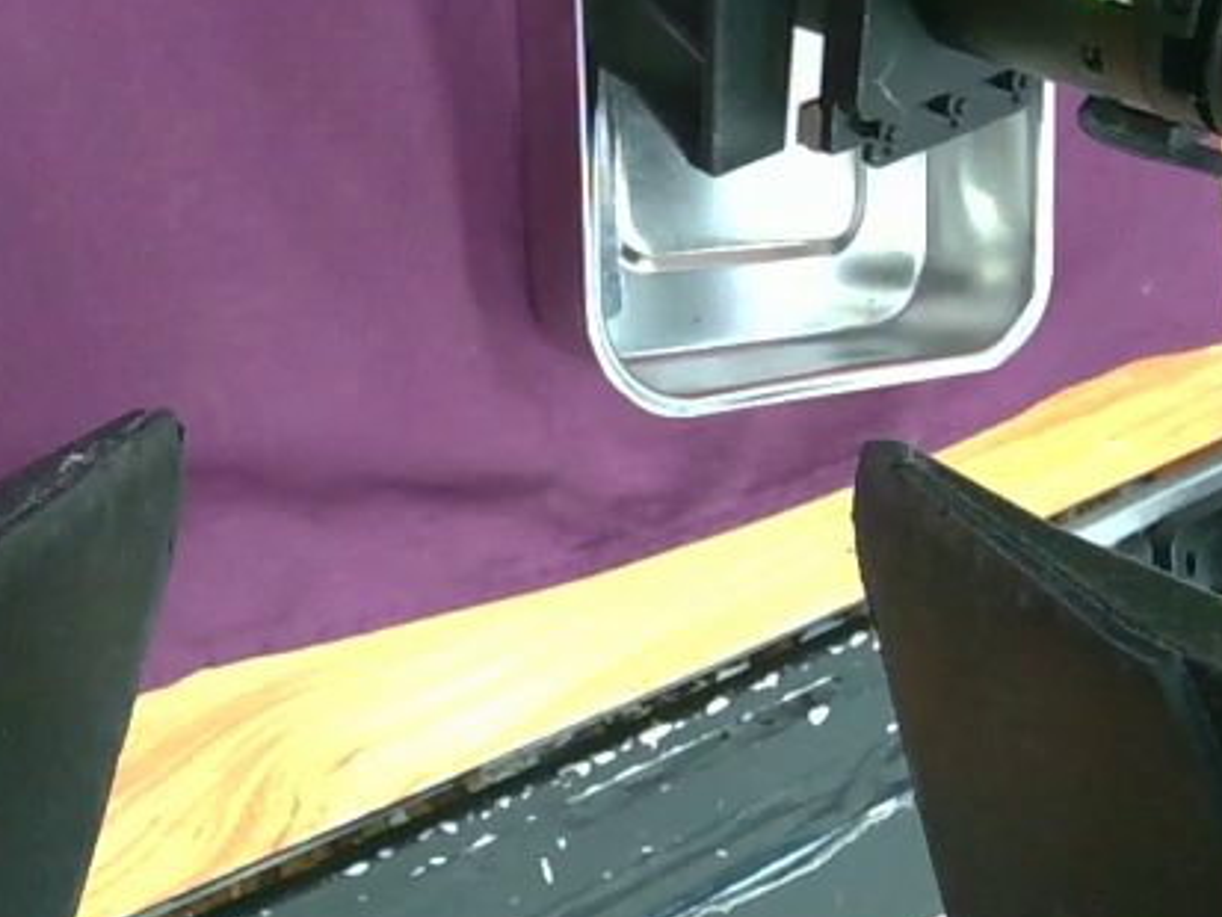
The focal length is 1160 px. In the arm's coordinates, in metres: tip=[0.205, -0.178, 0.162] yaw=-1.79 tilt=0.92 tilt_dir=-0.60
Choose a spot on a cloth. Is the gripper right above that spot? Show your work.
Cloth: pixel (36, 10)
Spot straight below the gripper: (256, 357)
Gap right in the picture ≈ -0.051 m
Gap up in the picture ≈ 0.078 m
Picture right, in the arm's axes = (cos(yaw), sin(yaw)) = (cos(-1.79), sin(-1.79)) = (-0.217, -0.976)
Picture up, in the arm's axes = (-sin(yaw), cos(yaw)) = (0.976, -0.217)
Move = gap right × picture right + gap up × picture up = -0.051 × (-0.217, -0.976) + 0.078 × (0.976, -0.217) = (0.087, 0.033) m
New position = tip + move = (0.205, -0.178) + (0.087, 0.033) = (0.292, -0.145) m
Distance to move = √(0.087² + 0.033²) = 0.093 m
Lined up (within 0.02 m)? 0.093 ≥ 0.02, so no
